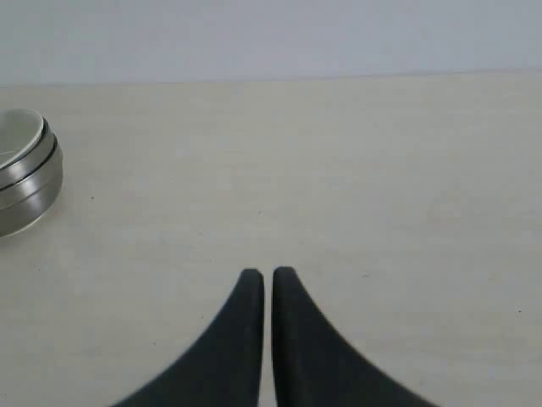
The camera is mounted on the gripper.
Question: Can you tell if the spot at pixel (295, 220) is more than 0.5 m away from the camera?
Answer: No.

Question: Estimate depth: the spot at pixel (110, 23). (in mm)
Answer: 627 mm.

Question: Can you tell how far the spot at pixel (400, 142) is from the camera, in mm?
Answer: 496 mm.

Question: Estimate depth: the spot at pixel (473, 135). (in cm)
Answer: 50 cm.

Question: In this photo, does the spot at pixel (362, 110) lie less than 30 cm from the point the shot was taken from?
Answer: No.

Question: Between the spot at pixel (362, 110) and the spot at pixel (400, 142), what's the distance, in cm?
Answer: 9 cm.

